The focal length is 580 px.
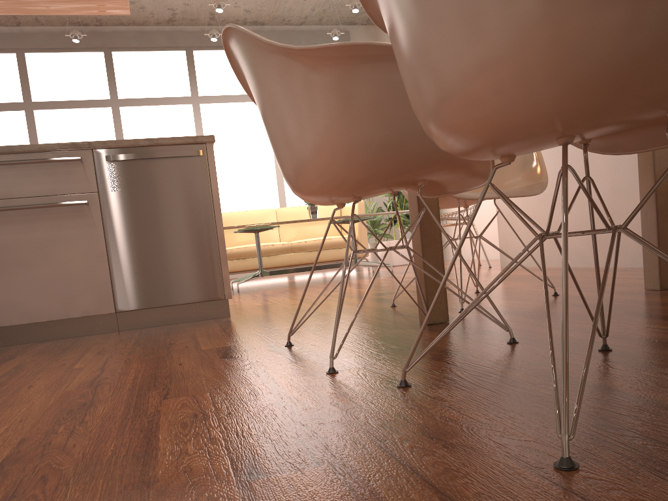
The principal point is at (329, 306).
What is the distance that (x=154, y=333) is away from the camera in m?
2.53

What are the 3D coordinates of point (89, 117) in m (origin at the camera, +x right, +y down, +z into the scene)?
(-3.07, -2.42, 7.35)

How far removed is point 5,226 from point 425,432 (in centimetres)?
244

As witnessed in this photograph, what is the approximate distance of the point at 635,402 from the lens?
0.89 m

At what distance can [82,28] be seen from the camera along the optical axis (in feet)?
23.8

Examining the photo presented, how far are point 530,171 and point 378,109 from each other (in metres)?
1.31

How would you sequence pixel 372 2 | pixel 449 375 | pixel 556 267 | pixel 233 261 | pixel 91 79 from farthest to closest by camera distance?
pixel 91 79 > pixel 233 261 > pixel 556 267 > pixel 449 375 > pixel 372 2

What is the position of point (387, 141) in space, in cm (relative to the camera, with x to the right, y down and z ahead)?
(14, -39, 135)

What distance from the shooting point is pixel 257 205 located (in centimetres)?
798

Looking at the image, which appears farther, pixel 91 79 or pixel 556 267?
pixel 91 79

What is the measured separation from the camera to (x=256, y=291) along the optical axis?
477 centimetres

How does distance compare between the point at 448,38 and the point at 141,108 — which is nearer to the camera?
the point at 448,38

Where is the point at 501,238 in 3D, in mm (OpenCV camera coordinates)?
(1352, -536, 4539)

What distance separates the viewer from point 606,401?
91 centimetres

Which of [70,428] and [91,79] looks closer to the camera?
[70,428]

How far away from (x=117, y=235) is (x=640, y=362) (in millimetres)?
2319

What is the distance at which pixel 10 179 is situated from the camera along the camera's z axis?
2597mm

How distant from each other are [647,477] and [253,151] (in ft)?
25.5

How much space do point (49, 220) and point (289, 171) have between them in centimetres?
166

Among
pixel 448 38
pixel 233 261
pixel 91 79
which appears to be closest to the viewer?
pixel 448 38

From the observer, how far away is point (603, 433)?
776mm

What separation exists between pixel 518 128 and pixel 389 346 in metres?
0.88

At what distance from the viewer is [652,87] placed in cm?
75
